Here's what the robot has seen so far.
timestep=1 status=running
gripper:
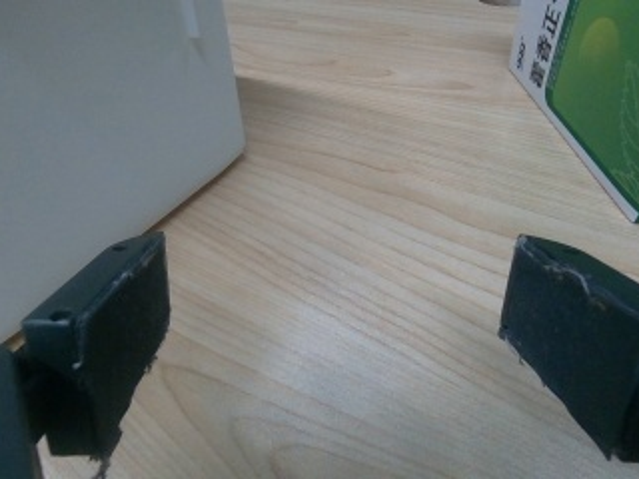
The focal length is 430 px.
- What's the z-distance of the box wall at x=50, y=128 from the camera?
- Approx. 12.5cm.
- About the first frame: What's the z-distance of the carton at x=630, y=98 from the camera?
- Approx. 16.5cm.
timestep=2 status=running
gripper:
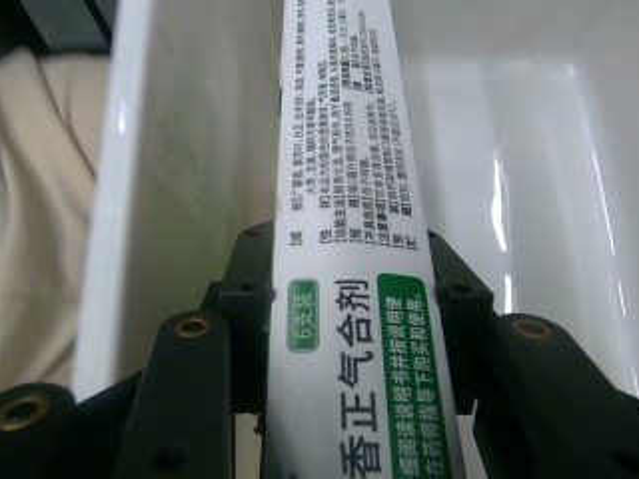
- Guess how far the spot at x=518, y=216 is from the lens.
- Approx. 20.4cm.
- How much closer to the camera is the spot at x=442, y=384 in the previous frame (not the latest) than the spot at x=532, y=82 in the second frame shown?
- 9.2cm.
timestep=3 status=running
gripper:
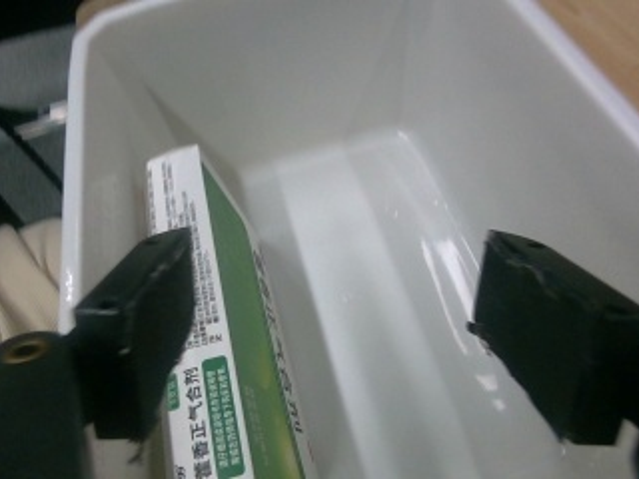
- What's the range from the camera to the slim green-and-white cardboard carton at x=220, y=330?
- Approx. 14.6cm.
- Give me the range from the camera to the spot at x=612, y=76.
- Approx. 31.1cm.
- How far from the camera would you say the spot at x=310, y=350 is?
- Approx. 23.6cm.
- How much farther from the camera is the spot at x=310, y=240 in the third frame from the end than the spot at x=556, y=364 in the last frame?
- 9.6cm.
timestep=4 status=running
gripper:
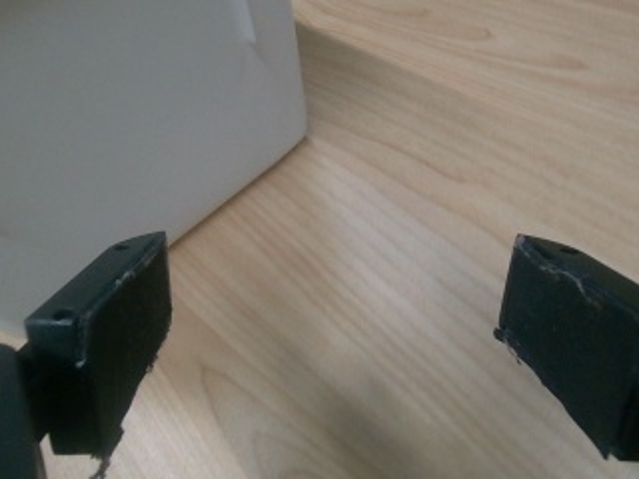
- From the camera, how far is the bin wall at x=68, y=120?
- Approx. 11.6cm.
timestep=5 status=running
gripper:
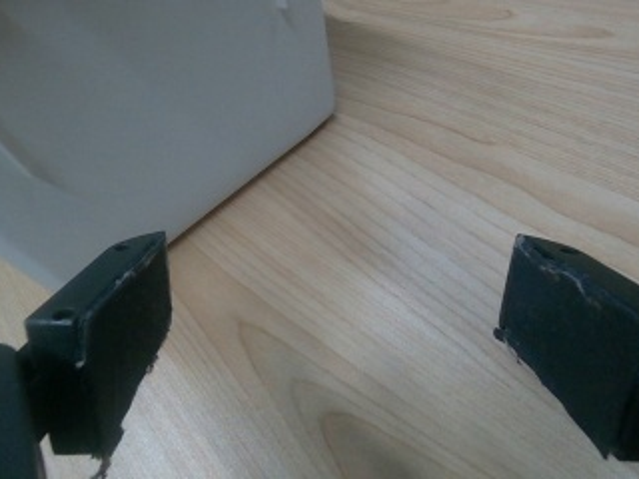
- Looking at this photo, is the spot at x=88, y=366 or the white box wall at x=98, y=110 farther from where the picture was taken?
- The white box wall at x=98, y=110.
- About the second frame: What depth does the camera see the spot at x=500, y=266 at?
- Approx. 19.8cm.
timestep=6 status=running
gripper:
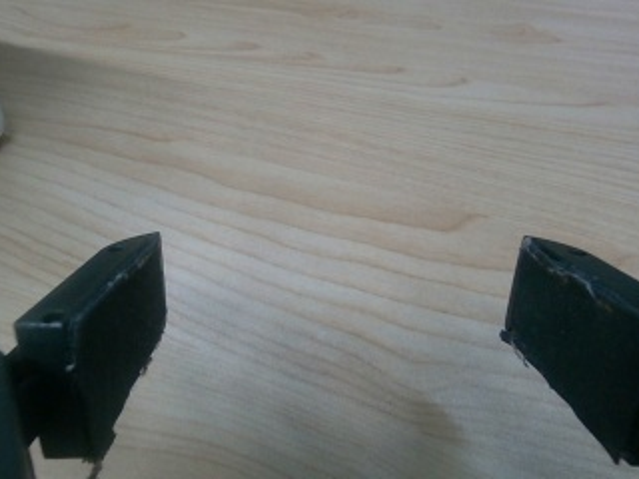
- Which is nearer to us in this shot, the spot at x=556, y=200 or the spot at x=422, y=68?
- The spot at x=556, y=200.
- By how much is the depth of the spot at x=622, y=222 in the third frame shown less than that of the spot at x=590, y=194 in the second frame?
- 4.7cm.
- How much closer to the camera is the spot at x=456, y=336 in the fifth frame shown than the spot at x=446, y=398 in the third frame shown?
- 7.7cm.
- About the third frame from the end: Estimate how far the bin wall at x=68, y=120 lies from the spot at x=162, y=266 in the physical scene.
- Approx. 5.8cm.
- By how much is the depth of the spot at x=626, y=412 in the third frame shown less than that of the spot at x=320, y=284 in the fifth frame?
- 9.0cm.
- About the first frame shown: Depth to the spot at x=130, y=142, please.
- Approx. 15.2cm.
